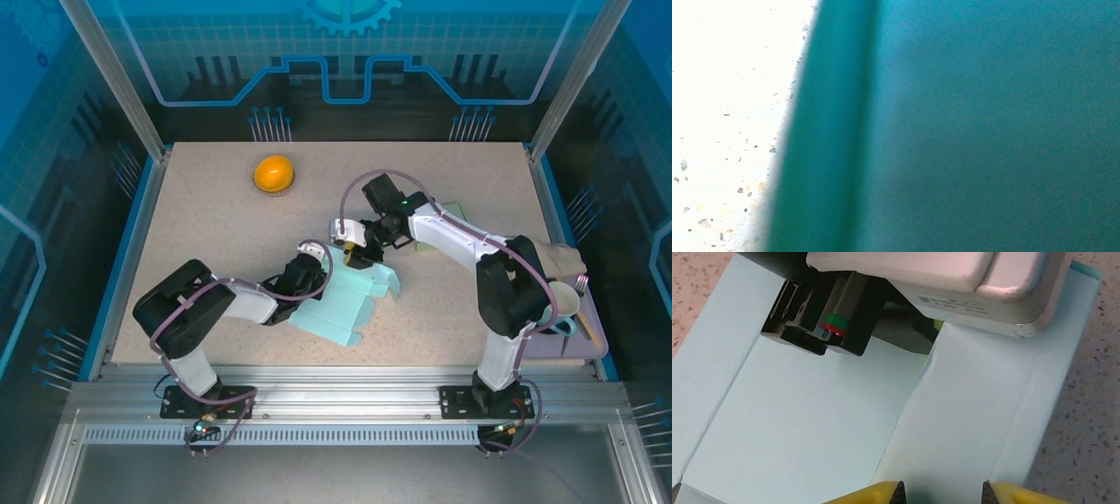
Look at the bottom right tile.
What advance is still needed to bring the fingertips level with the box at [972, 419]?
0.014 m
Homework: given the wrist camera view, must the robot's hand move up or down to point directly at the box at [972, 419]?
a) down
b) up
b
